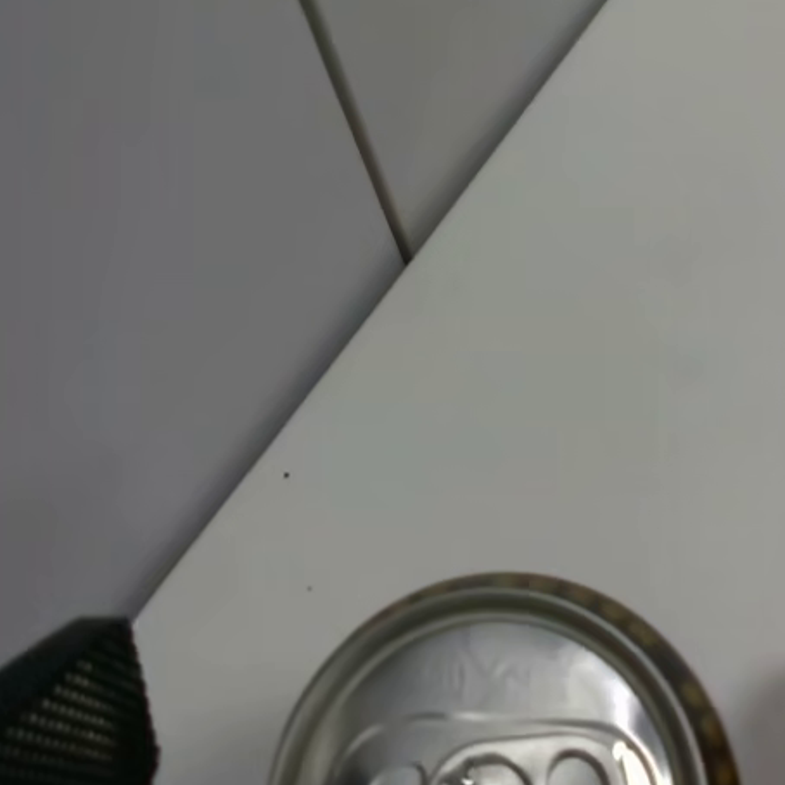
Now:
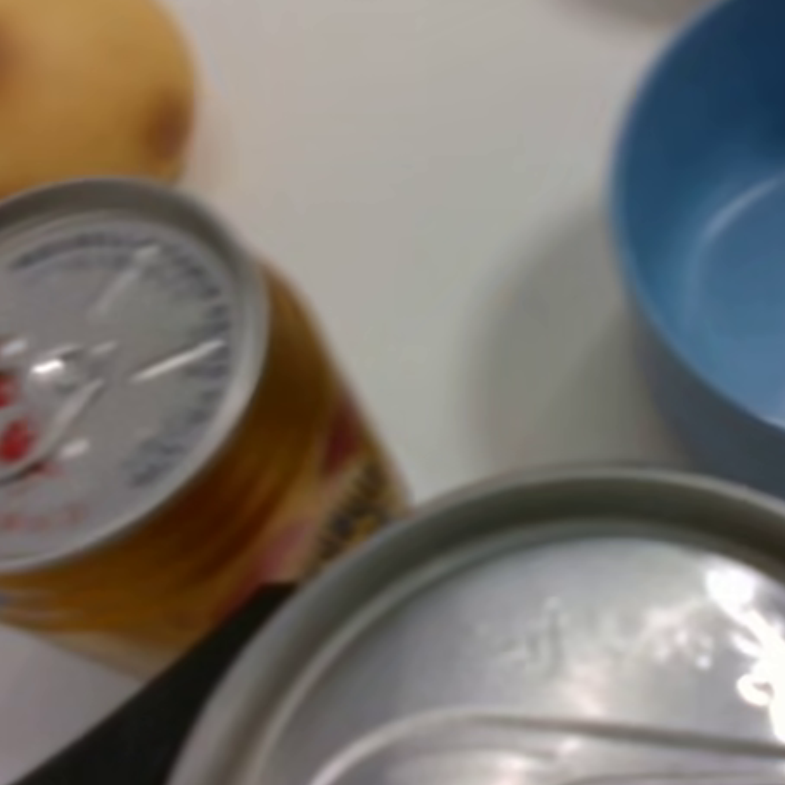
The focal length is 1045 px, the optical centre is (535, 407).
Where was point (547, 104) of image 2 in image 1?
out of view
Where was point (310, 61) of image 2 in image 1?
out of view
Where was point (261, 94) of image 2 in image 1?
out of view
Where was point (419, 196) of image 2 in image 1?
out of view
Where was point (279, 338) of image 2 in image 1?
out of view
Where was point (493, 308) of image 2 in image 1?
out of view
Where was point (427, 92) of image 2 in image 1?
out of view
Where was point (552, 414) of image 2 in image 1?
out of view
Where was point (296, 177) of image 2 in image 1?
out of view
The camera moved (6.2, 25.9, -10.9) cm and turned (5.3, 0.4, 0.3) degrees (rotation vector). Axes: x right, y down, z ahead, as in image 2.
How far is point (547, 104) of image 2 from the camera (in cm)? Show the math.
Match in image 1: out of view, so can't triangulate
Depth ≈ 30.5 cm
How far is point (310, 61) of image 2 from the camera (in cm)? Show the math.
Match in image 1: out of view, so can't triangulate
Depth ≈ 31.6 cm
